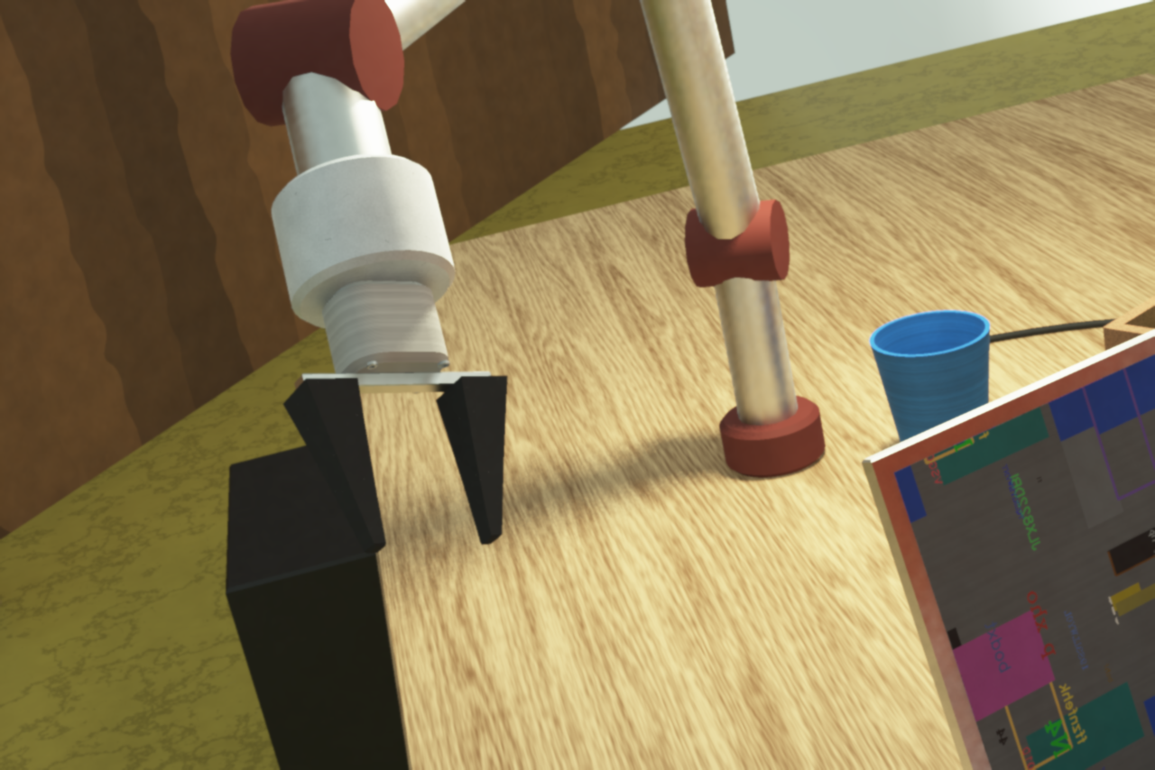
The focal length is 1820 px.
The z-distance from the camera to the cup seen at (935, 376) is 1.18 metres.
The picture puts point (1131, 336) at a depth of 1.06 metres.
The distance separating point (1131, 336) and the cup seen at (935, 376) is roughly 0.15 metres.
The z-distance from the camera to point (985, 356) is 1.19 metres.
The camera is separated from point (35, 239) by 3.61 metres.
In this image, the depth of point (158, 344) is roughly 3.91 metres.
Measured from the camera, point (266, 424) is 3.84 metres away.
